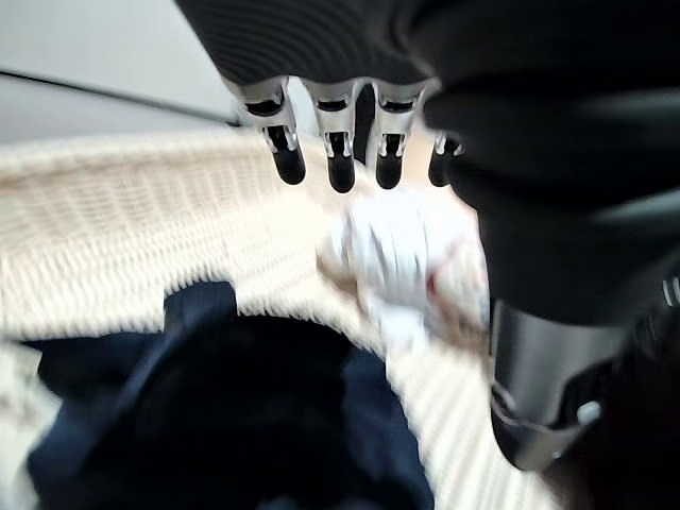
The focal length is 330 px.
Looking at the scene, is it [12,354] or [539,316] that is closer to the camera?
[539,316]

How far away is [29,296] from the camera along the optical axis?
23.2 cm

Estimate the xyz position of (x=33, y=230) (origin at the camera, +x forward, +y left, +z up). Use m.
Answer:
(0.251, 0.237, 0.033)

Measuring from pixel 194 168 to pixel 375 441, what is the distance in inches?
11.56

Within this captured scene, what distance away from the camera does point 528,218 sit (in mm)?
54

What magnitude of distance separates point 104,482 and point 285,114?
16.4 centimetres

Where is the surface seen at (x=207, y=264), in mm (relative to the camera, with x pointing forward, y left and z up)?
(310, 130, 9)

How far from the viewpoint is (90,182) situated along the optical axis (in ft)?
0.88

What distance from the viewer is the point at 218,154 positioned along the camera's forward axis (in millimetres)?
333

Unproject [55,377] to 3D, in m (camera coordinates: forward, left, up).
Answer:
(0.166, 0.146, -0.052)

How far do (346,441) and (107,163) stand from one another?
280 mm

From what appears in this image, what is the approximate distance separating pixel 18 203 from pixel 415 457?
31.3cm

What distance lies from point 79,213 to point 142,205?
0.157 feet

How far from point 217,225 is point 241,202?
1.80 inches

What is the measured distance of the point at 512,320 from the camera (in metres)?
0.07

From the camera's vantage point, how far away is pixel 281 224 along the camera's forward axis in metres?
0.38

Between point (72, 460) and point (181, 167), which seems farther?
point (181, 167)

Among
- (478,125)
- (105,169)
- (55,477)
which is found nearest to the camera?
(478,125)

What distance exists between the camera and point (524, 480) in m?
0.23

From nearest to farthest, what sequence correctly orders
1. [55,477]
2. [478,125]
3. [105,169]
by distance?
1. [478,125]
2. [55,477]
3. [105,169]

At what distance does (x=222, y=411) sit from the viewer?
0.16 meters

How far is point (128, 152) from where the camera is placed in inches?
10.91
